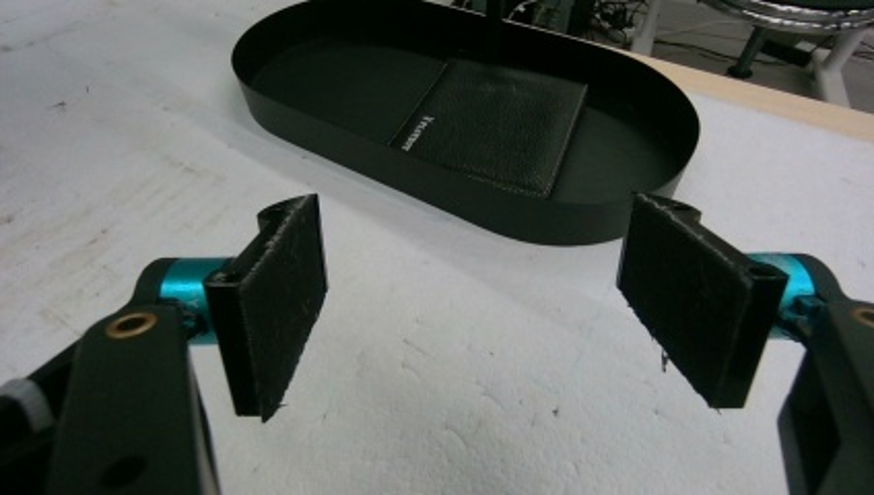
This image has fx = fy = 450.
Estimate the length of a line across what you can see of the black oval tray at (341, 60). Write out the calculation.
Physical size ~ 29.0 cm
Edge pixels: (238, 44), (677, 179)
Apparent size = sqrt((677 - 238)**2 + (179 - 44)**2) = 459 px
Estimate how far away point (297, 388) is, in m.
0.174
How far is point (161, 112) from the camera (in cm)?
29.5
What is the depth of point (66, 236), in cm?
22.4
